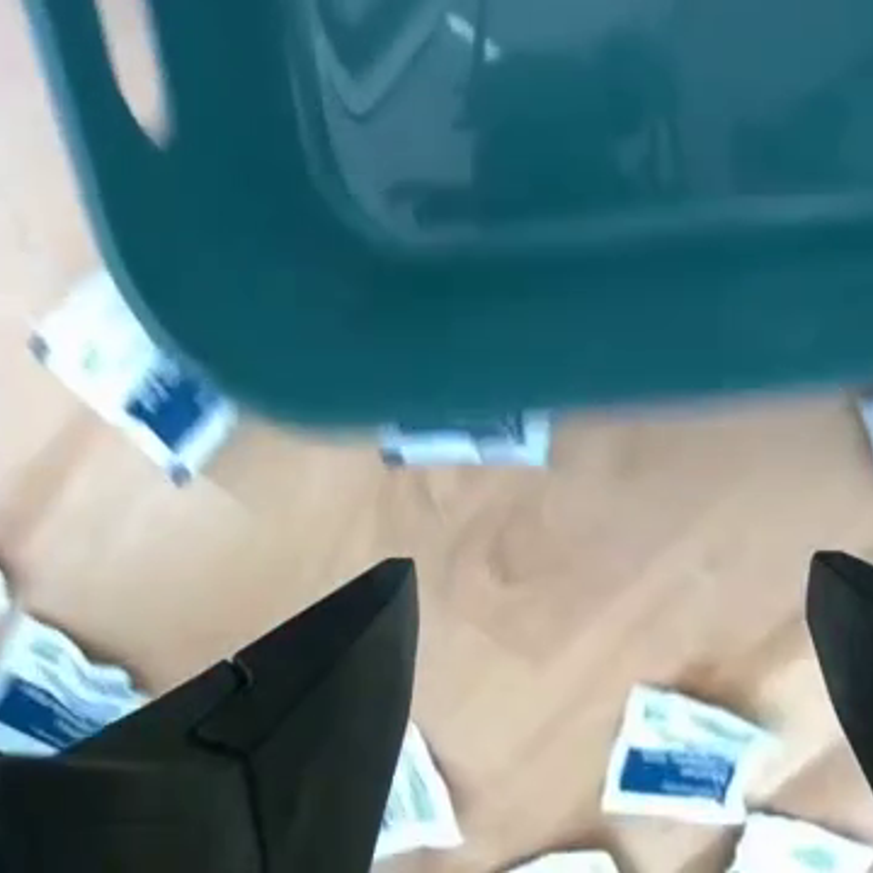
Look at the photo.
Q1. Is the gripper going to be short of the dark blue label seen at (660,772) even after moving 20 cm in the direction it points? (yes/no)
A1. no

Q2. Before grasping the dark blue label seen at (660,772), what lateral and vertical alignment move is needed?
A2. right by 3.0 cm, then down by 12.9 cm

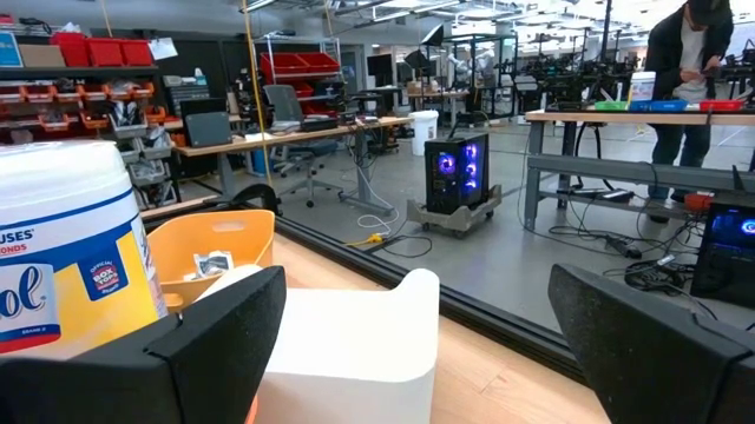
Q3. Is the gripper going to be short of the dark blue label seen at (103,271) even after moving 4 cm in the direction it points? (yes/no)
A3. yes

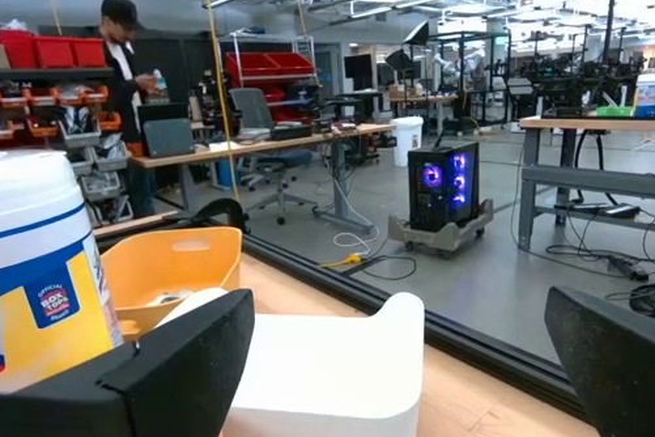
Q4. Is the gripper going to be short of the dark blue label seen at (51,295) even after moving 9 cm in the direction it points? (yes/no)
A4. no

